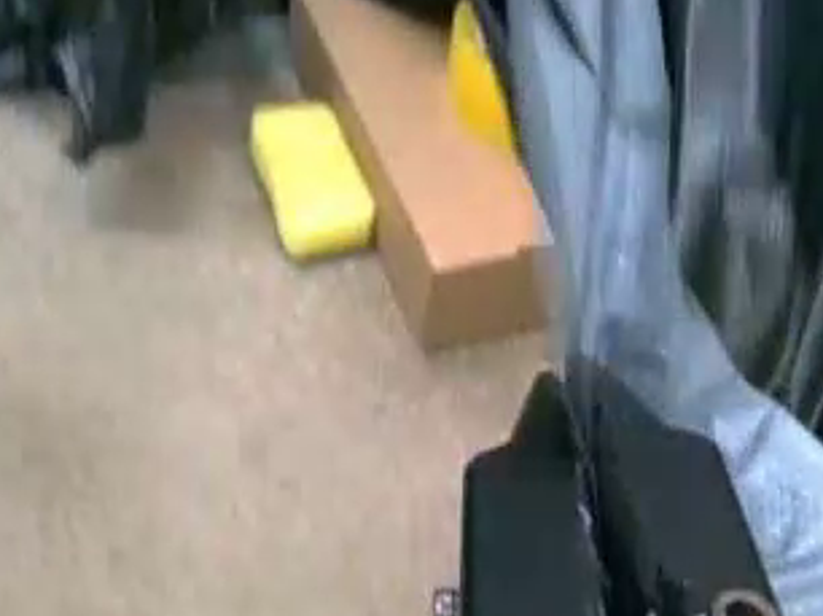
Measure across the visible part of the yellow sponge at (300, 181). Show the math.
True span: about 7.0 cm
Opposite edges: (265, 194), (357, 162)
Span in pixels = sqrt((357 - 265)^2 + (194 - 162)^2) = 97 px
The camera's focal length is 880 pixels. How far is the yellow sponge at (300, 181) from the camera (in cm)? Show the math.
Distance from the camera = focal length * true span / span in pixels = 880 * 7.0 / 97 = 63.5 cm
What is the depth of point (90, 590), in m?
0.46
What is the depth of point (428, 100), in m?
0.68
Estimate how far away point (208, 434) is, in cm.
53.7
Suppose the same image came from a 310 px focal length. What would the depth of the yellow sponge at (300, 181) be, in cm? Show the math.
Distance from the camera = focal length * true span / span in pixels = 310 * 7.0 / 97 = 22.4 cm
